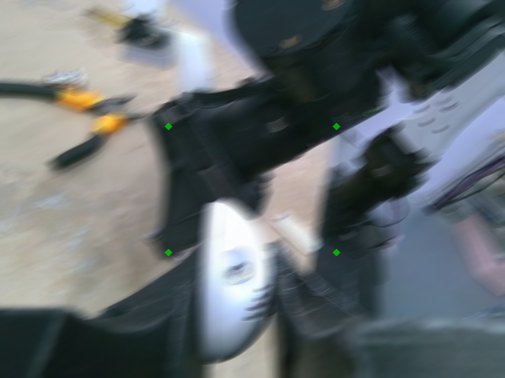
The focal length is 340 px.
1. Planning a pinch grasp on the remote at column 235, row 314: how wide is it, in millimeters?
19 millimetres
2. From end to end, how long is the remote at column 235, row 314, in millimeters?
41 millimetres
